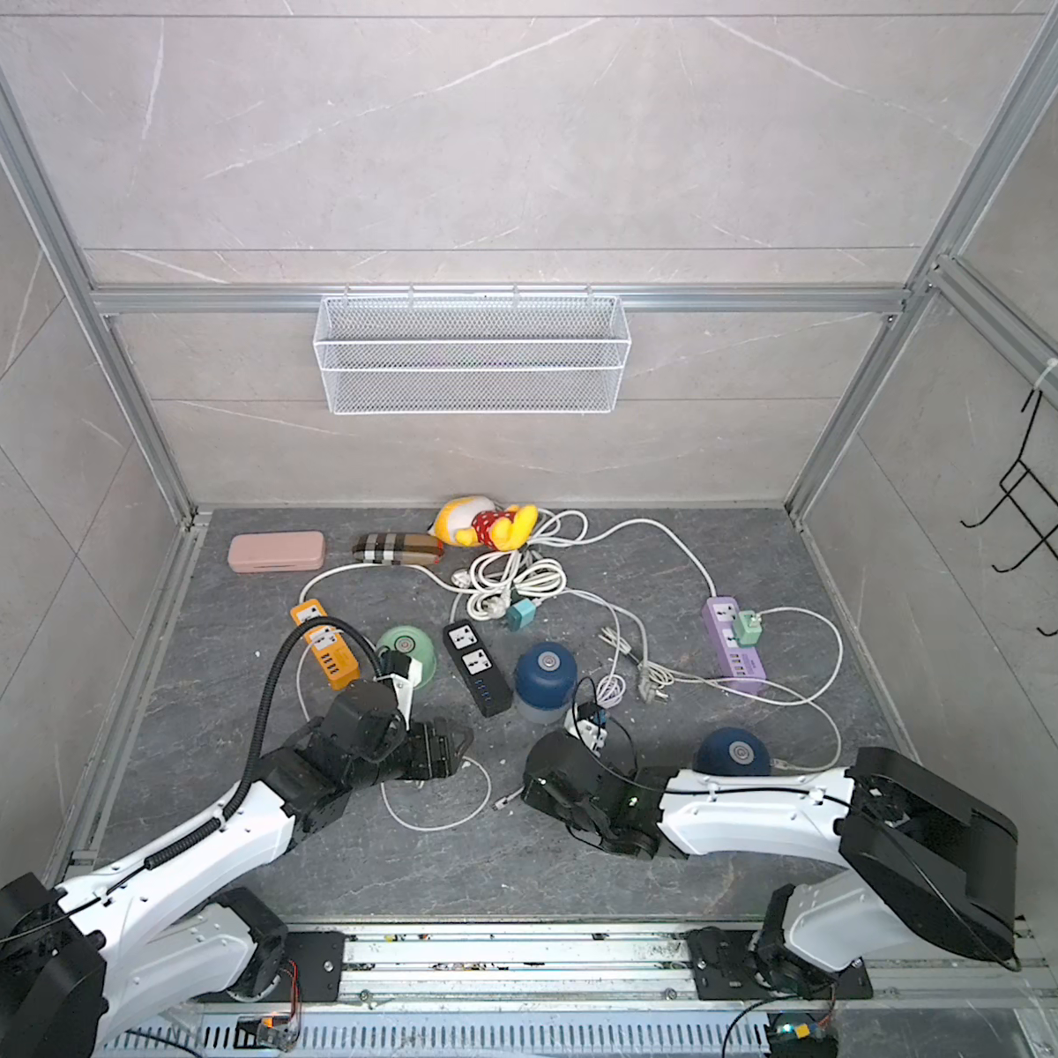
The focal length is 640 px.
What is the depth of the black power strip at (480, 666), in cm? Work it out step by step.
Real size ≈ 16.8 cm
Edges: (452, 619), (507, 713)
Size in pixels = sqrt((507 - 452)^2 + (713 - 619)^2) = 109 px
Depth = focal length * real size / size in pixels = 640 * 16.8 / 109 = 98.6 cm
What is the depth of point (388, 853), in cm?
83.5
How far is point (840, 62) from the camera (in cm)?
74.3
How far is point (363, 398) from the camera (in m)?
0.983
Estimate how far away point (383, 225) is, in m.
0.873
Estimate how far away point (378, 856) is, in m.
0.834
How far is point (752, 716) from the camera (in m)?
0.964
